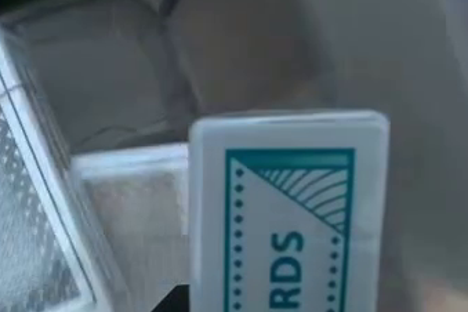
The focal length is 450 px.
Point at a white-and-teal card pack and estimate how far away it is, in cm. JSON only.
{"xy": [286, 167], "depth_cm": 5.1}
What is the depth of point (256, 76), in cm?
18.5
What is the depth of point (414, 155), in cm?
15.9
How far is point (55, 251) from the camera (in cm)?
12.5
